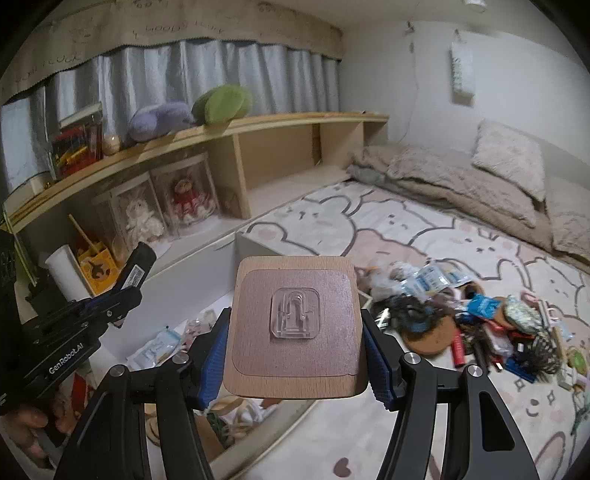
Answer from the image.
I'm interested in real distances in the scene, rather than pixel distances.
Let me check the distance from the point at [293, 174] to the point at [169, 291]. The 3D distance between the point at [293, 174] and the point at [169, 291] comes to 85.3 centimetres.
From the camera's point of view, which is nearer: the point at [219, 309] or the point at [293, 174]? Of the point at [293, 174] and the point at [219, 309], the one nearer the lens is the point at [219, 309].
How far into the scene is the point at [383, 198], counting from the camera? Judging by eye, the point at [383, 198] is 80.9 centimetres from the camera.
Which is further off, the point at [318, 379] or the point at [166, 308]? Checking the point at [318, 379] against the point at [166, 308], the farther from the camera turns out to be the point at [166, 308].
